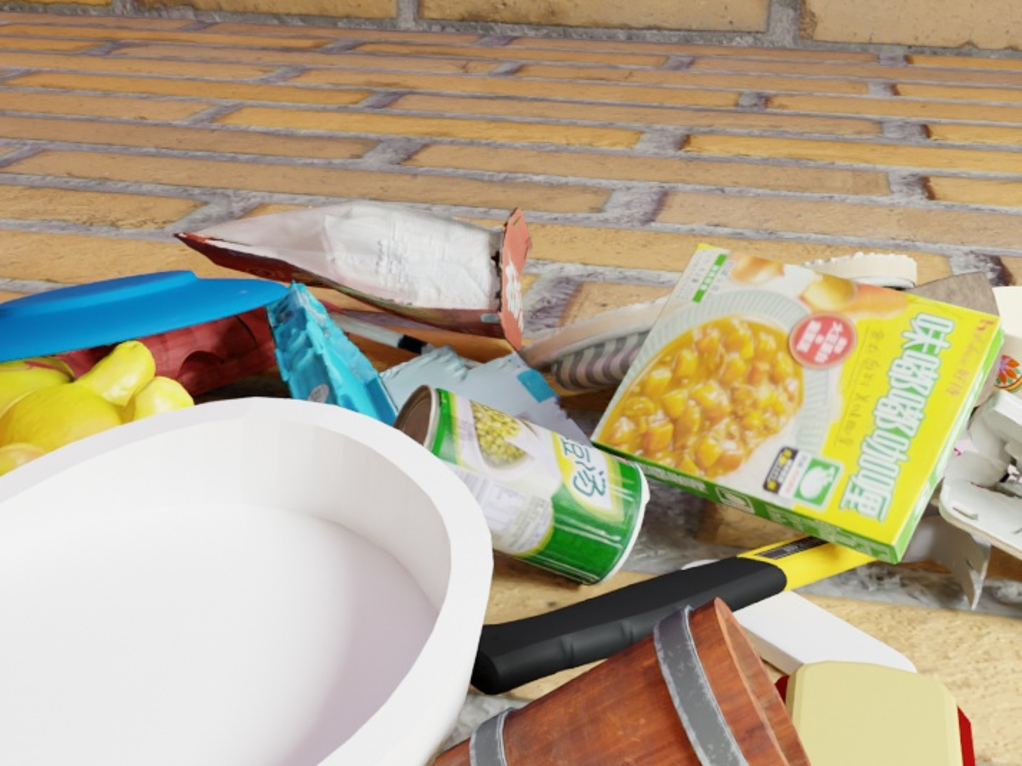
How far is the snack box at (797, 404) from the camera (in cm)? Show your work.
Endpoints: (646, 336), (953, 448)
True size ≈ 16.5 cm
Size in the image = sqrt((953 - 646)^2 + (448 - 336)^2) = 327 px
Focal length ≈ 1310 px
Depth = focal length * true size / size in the image = 1310 * 16.5 / 327 = 66.1 cm
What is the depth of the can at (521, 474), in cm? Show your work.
Endpoints: (396, 425), (643, 518)
True size ≈ 12.9 cm
Size in the image = sqrt((643 - 396)^2 + (518 - 425)^2) = 264 px
Depth = focal length * true size / size in the image = 1310 * 12.9 / 264 = 64.0 cm
